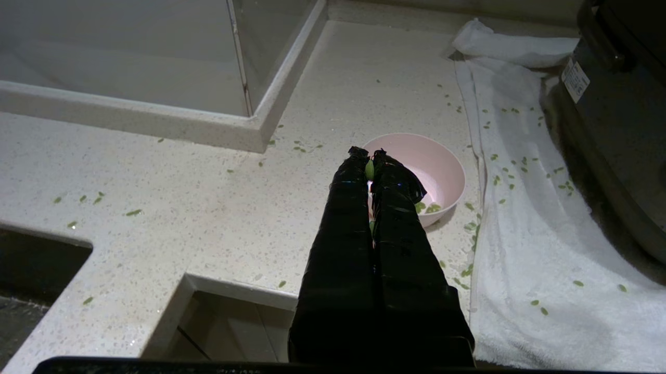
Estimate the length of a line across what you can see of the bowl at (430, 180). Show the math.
Physical size ≈ 10.4 cm
Edge pixels: (395, 133), (451, 207)
Apparent size = √((451 - 395)² + (207 - 133)²) = 93 px
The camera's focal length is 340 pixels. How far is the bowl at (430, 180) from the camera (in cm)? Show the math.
Distance = focal length · physical size / apparent size = 340 · 10.4 / 93 = 38.0 cm
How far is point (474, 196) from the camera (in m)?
0.40
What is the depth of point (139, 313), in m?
0.30
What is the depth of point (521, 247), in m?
0.35
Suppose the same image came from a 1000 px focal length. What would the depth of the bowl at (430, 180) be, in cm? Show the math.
Distance = focal length · physical size / apparent size = 1000 · 10.4 / 93 = 111.8 cm
